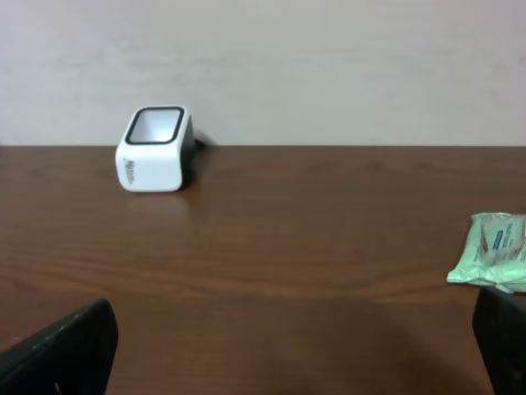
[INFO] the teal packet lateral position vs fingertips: Right by 195 mm.
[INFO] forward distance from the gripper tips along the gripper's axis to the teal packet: 198 mm.
